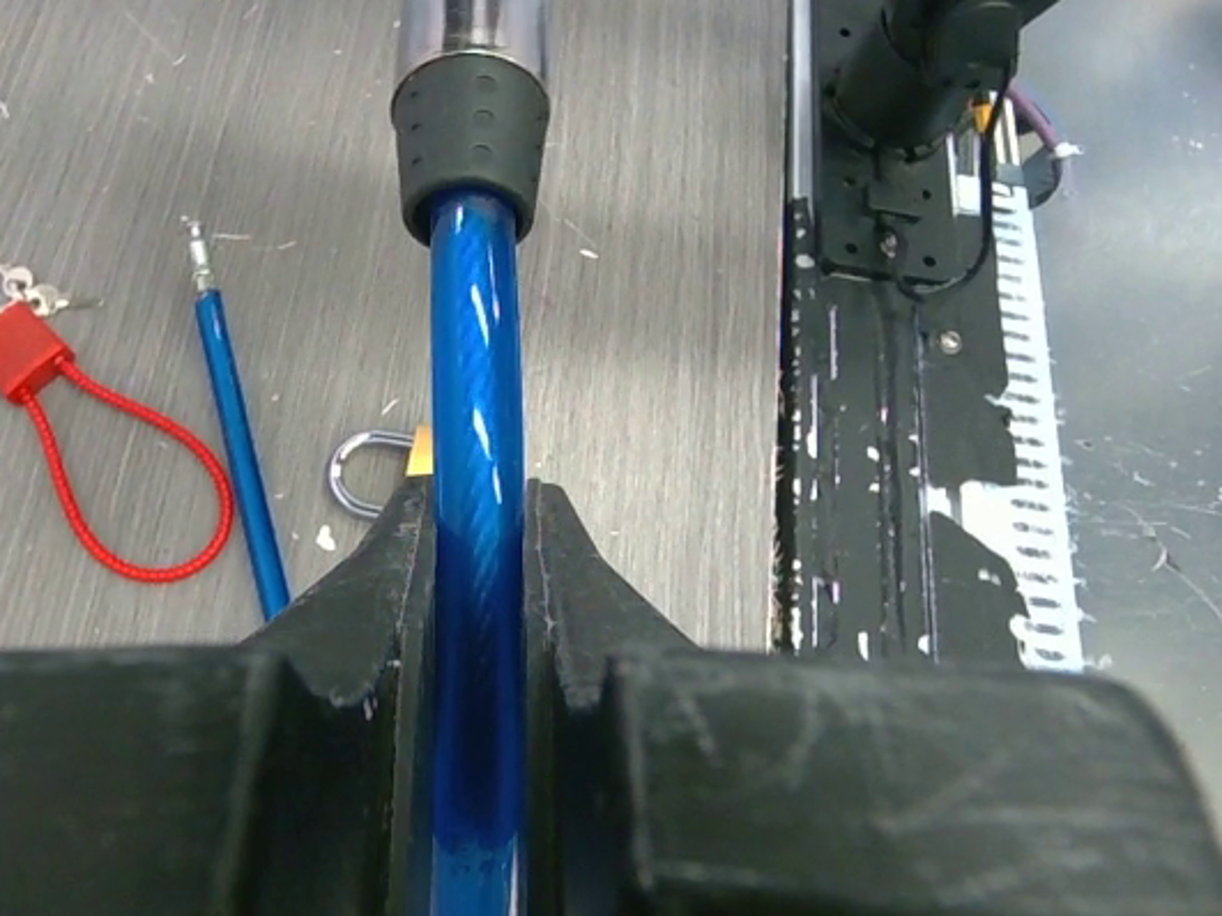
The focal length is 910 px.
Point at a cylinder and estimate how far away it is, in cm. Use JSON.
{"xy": [472, 107], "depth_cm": 12.3}
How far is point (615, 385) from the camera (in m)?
0.41
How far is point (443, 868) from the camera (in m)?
0.11
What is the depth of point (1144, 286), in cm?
45.9
